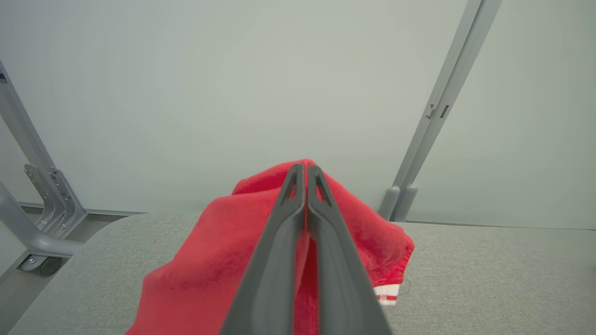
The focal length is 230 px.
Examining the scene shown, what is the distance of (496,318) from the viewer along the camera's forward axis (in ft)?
0.733

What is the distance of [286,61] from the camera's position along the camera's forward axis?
1.328 ft

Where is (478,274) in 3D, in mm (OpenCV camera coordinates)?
(219, 138, 265)

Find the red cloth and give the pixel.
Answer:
(209,260)

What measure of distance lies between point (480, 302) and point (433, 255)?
65 millimetres

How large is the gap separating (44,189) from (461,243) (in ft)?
2.916

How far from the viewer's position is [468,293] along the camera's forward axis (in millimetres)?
245

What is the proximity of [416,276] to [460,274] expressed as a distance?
5.9cm

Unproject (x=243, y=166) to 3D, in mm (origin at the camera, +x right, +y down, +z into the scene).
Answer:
(-126, 13, 533)

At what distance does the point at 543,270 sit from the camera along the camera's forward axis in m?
0.272

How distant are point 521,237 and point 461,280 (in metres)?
0.150

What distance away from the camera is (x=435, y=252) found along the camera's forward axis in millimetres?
288

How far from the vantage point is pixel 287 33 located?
1.238ft

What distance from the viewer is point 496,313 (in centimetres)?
22.8

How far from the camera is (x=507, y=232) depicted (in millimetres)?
323
